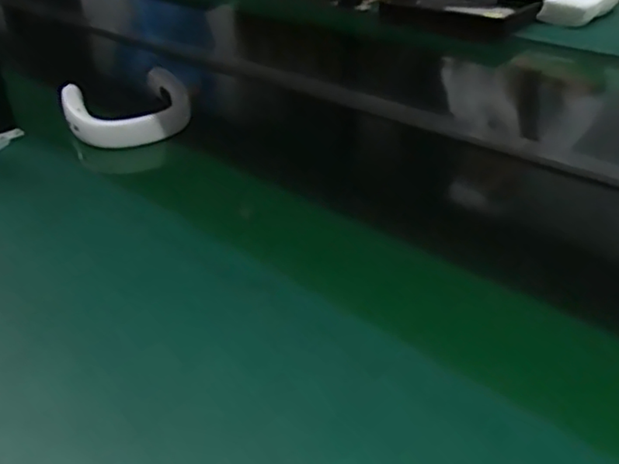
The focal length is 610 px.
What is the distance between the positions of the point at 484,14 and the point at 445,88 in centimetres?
60.8

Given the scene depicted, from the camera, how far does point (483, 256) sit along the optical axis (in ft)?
6.546

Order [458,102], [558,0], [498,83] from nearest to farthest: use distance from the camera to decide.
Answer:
[558,0] → [498,83] → [458,102]

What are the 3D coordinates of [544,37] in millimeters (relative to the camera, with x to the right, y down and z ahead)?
(521, -432, 1384)

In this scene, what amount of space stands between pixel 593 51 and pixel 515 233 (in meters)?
0.658

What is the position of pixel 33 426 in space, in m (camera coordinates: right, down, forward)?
(-0.224, 0.158, 0.481)

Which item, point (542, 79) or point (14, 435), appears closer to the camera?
point (14, 435)

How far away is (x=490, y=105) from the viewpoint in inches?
72.62

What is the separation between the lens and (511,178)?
6.049 ft

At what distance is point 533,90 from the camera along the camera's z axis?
5.460 ft

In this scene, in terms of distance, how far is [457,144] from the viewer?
1.774m

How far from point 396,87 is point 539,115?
0.394 m

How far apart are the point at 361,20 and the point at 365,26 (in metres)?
0.039

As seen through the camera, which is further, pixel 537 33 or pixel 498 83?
pixel 498 83

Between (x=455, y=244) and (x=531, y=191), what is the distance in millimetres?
280

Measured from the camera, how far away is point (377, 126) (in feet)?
5.292

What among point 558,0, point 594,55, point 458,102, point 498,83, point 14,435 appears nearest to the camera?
point 14,435

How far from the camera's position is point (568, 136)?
5.677 feet

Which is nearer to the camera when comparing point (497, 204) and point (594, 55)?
point (594, 55)

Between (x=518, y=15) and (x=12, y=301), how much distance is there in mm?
1151

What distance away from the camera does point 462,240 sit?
196.9 centimetres

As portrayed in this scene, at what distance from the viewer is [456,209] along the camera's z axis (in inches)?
75.51

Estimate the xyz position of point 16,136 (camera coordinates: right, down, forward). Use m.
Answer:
(-0.440, -0.144, 0.890)
